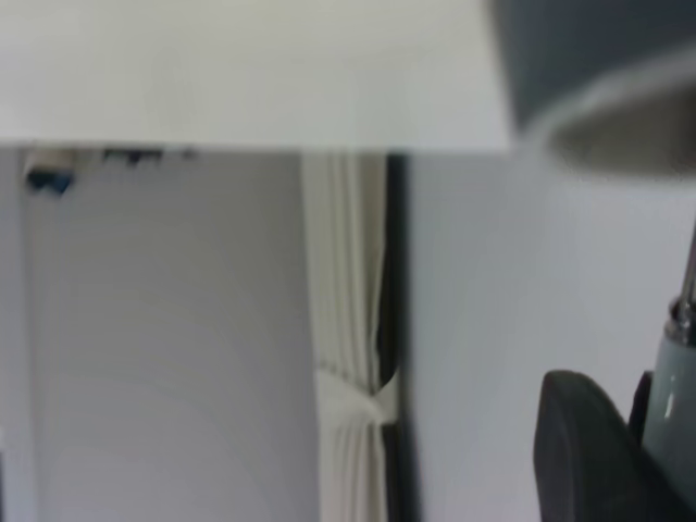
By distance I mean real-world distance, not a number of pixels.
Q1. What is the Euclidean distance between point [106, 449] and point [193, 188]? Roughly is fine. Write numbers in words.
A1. Fifty-three centimetres.

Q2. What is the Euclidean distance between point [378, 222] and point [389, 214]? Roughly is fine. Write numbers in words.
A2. Three centimetres.

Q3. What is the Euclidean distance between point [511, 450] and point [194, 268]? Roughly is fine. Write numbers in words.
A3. Seventy-nine centimetres.

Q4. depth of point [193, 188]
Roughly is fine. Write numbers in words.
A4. One hundred thirty-three centimetres.

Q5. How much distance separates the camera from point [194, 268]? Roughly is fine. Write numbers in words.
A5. One hundred thirty-three centimetres.

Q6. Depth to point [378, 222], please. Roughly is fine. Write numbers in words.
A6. One hundred fifteen centimetres.

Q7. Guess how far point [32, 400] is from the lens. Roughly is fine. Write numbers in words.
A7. One hundred twenty-six centimetres.

